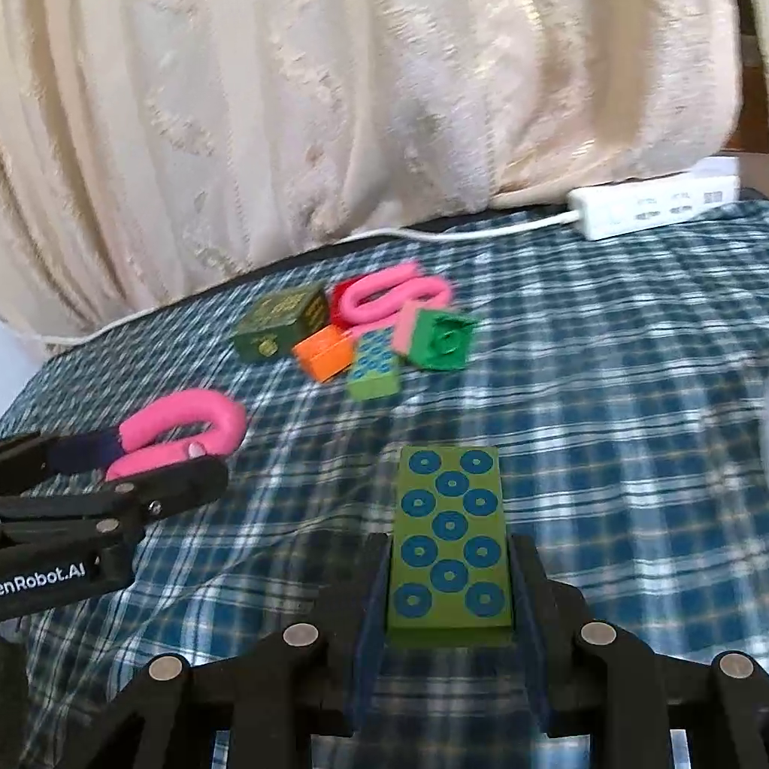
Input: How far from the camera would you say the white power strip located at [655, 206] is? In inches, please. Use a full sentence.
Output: The distance from the camera to the white power strip located at [655, 206] is 14.6 in.
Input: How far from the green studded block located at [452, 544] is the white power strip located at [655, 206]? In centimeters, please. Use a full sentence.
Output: The distance of the white power strip located at [655, 206] from the green studded block located at [452, 544] is about 39.5 cm.
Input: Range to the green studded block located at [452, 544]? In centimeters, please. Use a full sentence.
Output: From the lens, the green studded block located at [452, 544] is about 11.7 cm away.
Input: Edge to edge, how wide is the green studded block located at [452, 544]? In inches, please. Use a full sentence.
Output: The real-world width of the green studded block located at [452, 544] is close to 1.2 in.
